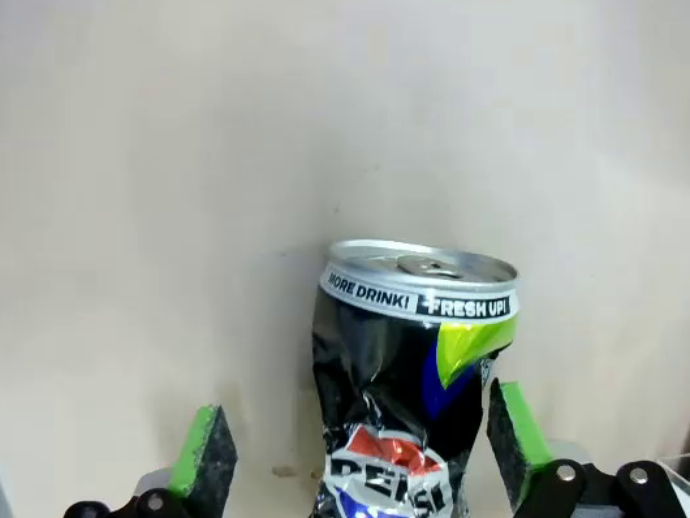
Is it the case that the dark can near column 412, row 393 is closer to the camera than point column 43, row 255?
yes
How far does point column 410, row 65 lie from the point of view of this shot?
144 mm
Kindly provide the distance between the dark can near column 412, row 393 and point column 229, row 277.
80 mm
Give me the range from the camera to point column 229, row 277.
160 mm
